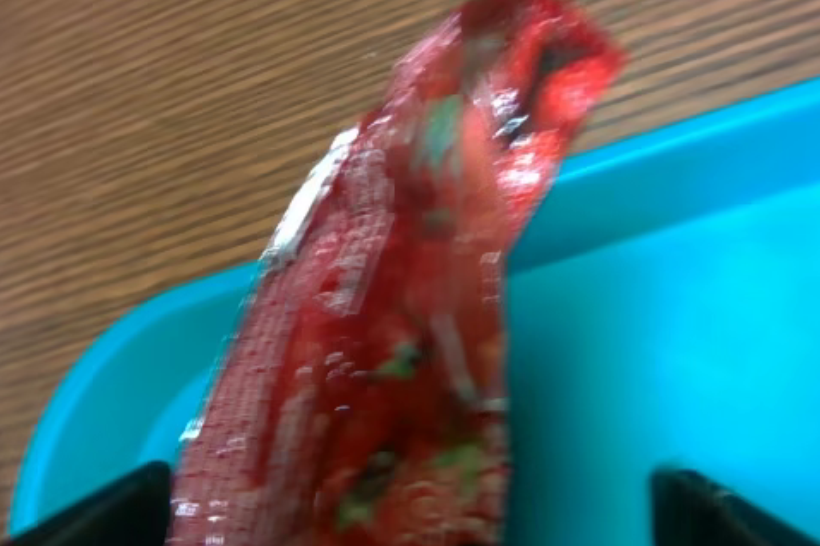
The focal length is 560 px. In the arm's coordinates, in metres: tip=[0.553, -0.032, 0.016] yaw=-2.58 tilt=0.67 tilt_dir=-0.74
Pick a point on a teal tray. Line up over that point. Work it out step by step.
Teal tray: pixel (740, 266)
Where the gripper would land: (437, 478)
Offset right in the image ≈ 0.060 m
Offset up in the image ≈ 0.040 m
Image right, in the arm's axes = (cos(yaw), sin(yaw)) = (cos(-2.58), sin(-2.58)) = (-0.846, -0.533)
Image up, in the arm's axes = (-sin(yaw), cos(yaw)) = (0.533, -0.846)
Move = offset right × image right + offset up × image up = 0.060 × (-0.846, -0.533) + 0.040 × (0.533, -0.846) = (-0.029, -0.066) m
Target = tip + move = (0.553, -0.032) + (-0.029, -0.066) = (0.524, -0.098) m
Distance to move = √((-0.029)² + (-0.066)²) = 0.072 m
Lined up already (within 0.02 m)? 0.072 ≥ 0.02, so no
